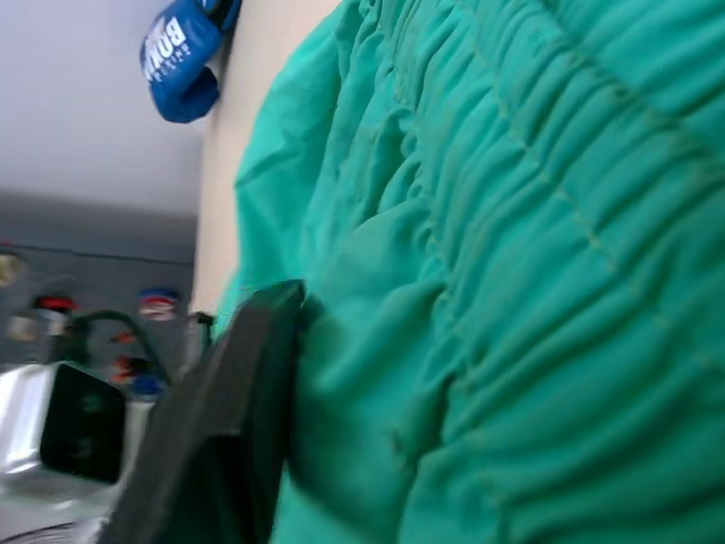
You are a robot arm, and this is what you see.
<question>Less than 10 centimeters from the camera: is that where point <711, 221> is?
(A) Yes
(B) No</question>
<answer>(A)</answer>
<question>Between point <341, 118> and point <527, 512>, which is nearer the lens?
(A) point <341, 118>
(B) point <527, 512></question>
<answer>(B)</answer>
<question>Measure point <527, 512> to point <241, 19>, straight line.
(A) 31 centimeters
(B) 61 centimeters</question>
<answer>(B)</answer>
